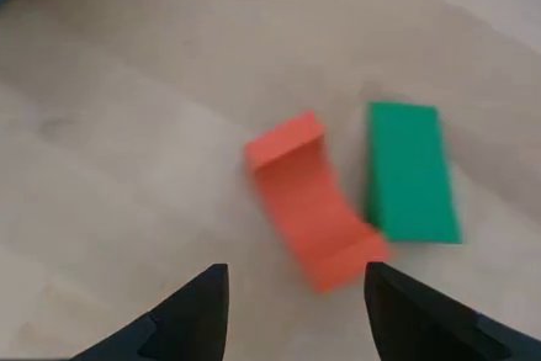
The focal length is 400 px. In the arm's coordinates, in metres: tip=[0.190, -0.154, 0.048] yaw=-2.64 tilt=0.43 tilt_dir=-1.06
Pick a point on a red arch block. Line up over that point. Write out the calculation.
Red arch block: pixel (316, 217)
Where the gripper would land: (282, 266)
Gap right in the picture ≈ 0.011 m
Gap up in the picture ≈ 0.019 m
Picture right, in the arm's axes = (cos(yaw), sin(yaw)) = (cos(-2.64), sin(-2.64)) = (-0.877, -0.481)
Picture up, in the arm's axes = (-sin(yaw), cos(yaw)) = (0.481, -0.877)
Move = gap right × picture right + gap up × picture up = 0.011 × (-0.877, -0.481) + 0.019 × (0.481, -0.877) = (-0.001, -0.022) m
New position = tip + move = (0.190, -0.154) + (-0.001, -0.022) = (0.189, -0.176) m
Distance to move = √((-0.001)² + (-0.022)²) = 0.022 m
Lined up before moving (within 0.02 m)? 0.022 ≥ 0.02, so no
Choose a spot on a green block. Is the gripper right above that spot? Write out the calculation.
Green block: pixel (410, 171)
Where the gripper would land: (282, 266)
Gap right in the picture ≈ 0.049 m
Gap up in the picture ≈ 0.037 m
Picture right, in the arm's axes = (cos(yaw), sin(yaw)) = (cos(-2.64), sin(-2.64)) = (-0.877, -0.481)
Picture up, in the arm's axes = (-sin(yaw), cos(yaw)) = (0.481, -0.877)
Move = gap right × picture right + gap up × picture up = 0.049 × (-0.877, -0.481) + 0.037 × (0.481, -0.877) = (-0.025, -0.056) m
New position = tip + move = (0.190, -0.154) + (-0.025, -0.056) = (0.165, -0.210) m
Distance to move = √((-0.025)² + (-0.056)²) = 0.061 m
Lined up (within 0.02 m)? 0.061 ≥ 0.02, so no
